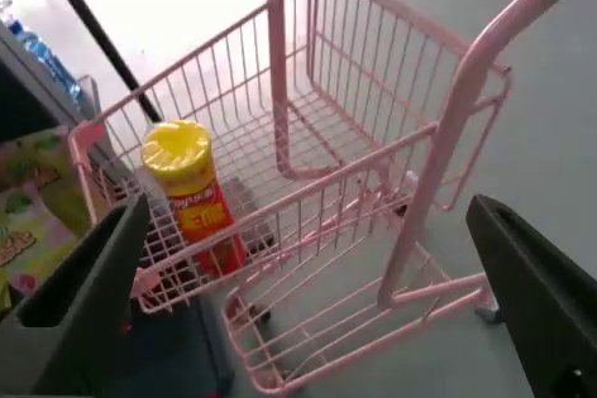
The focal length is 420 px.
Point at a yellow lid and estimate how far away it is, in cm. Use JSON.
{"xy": [176, 149], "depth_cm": 40.0}
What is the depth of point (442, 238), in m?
1.14
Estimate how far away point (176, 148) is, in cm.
40.1
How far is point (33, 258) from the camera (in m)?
0.64
